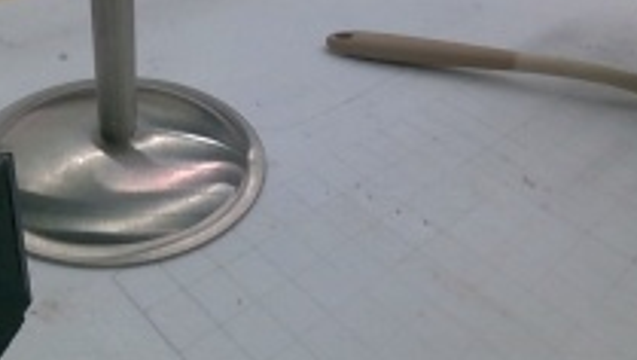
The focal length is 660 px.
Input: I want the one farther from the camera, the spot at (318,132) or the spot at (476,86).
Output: the spot at (476,86)
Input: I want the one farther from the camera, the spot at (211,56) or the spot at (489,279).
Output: the spot at (211,56)
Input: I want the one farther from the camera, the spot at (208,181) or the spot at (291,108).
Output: the spot at (291,108)
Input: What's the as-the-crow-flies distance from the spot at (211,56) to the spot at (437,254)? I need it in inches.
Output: about 8.0 inches
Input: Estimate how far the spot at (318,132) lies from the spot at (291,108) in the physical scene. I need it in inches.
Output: about 1.1 inches
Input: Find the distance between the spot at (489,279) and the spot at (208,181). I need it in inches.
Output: about 5.5 inches
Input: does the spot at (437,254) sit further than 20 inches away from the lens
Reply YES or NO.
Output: NO
